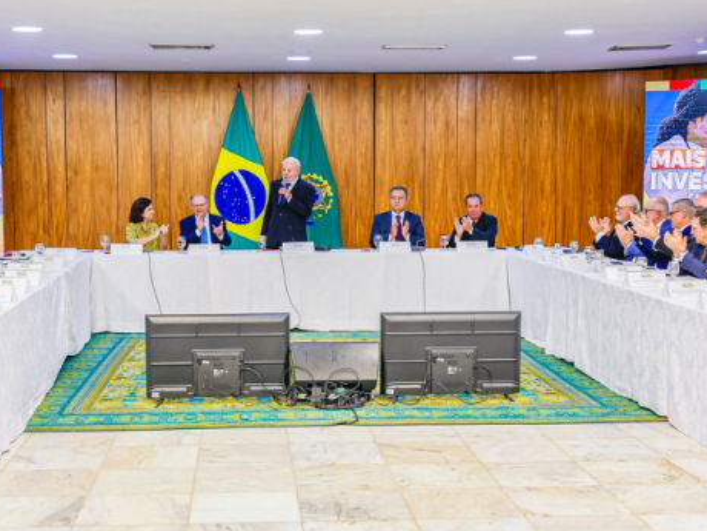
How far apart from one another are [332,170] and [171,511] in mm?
7329

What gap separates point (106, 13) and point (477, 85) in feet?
17.4

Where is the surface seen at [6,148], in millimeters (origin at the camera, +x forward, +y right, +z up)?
(10165, -4049, 1365)

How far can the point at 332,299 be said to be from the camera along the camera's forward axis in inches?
315

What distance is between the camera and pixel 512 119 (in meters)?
10.7

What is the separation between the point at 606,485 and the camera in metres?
4.05

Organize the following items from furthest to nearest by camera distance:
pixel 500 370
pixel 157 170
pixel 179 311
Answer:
pixel 157 170 > pixel 179 311 > pixel 500 370

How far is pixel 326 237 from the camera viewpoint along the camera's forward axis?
10.6 m

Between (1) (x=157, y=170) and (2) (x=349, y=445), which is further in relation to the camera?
(1) (x=157, y=170)

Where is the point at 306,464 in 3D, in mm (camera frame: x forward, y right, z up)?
(4323, -232, -980)

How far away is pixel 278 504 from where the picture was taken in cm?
375

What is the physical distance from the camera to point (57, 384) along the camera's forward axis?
19.6ft

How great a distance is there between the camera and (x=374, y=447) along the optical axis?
4616mm

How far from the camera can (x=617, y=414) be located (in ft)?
17.3

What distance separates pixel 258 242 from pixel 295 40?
3.02m

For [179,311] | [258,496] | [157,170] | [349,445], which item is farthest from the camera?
[157,170]

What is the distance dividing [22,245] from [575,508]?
8296 millimetres

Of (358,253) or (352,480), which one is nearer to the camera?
(352,480)

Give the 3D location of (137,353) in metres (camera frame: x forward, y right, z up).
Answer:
(7.05, -1.75, -0.71)

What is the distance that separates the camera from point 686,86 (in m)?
9.51

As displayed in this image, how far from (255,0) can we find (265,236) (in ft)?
13.2

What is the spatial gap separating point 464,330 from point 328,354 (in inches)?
34.7

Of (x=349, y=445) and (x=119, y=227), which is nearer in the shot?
(x=349, y=445)
